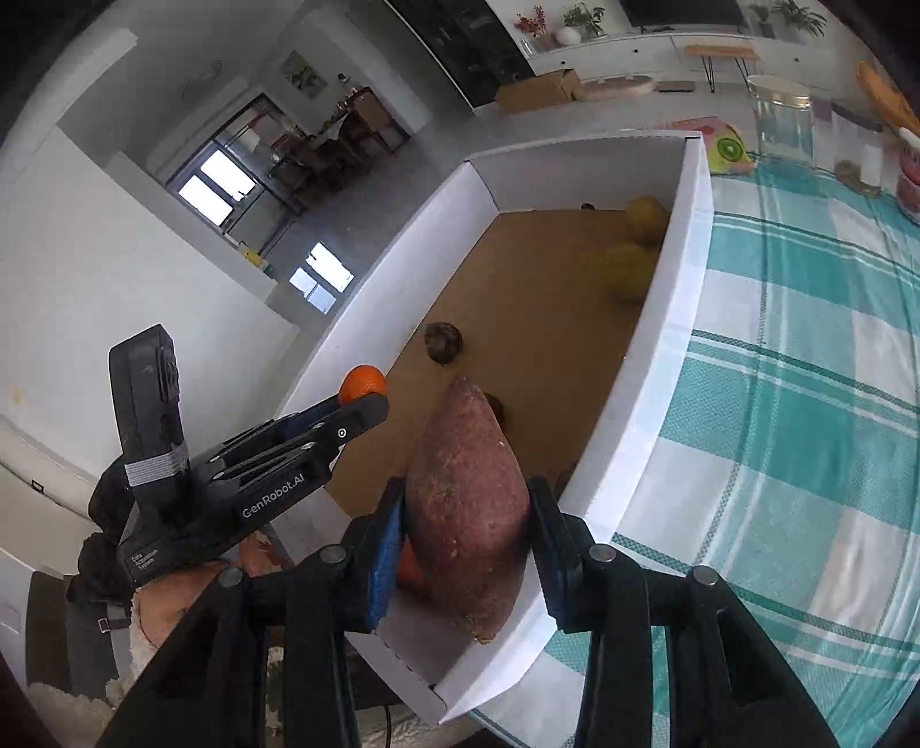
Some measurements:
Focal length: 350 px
Query: If the yellow-green fruit seen at (647, 214) and the sweet potato traded places, would the sweet potato then be on the left or right of the yellow-green fruit seen at (647, 214) in the photo?
Result: Right.
Query: If the box drawn around the yellow-green fruit seen at (647, 214) is expanded until it covers the sweet potato too, which vertical edge of the box stays where it was, the right or left one?
Result: Right.
Query: If a second camera were placed far out along the first camera's view direction, facing back at it, which object would it see as closer, the yellow-green fruit seen at (647, 214) or the sweet potato?
Result: The yellow-green fruit.
Query: Plotting raw top-origin pixel (x, y) centers on a standard y-up chart, which point sits nearer the chart's bottom, the yellow-green fruit seen at (647, 214) or the sweet potato?
Result: The yellow-green fruit.
Query: If y counts upward from the bottom of the image, does max(y of the sweet potato, y of the yellow-green fruit seen at (647, 214)) equal the y of the sweet potato?
Result: No.
